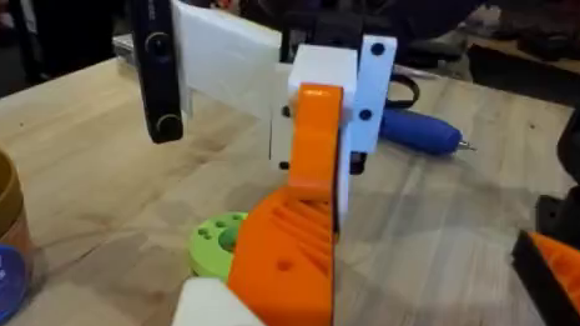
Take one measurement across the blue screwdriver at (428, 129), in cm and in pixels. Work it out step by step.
Real size ≈ 4.9 cm
Edge pixels: (423, 153), (432, 116)
Size in pixels = sqrt((432 - 423)^2 + (153 - 116)^2) = 38 px
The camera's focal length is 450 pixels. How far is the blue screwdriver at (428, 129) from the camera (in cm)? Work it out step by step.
Depth = focal length * real size / size in pixels = 450 * 4.9 / 38 = 58.0 cm
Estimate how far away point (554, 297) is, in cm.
14.2
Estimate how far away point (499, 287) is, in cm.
42.9
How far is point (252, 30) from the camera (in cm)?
28.9
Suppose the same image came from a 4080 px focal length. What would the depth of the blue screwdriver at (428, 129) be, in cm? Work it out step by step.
Depth = focal length * real size / size in pixels = 4080 * 4.9 / 38 = 526.1 cm
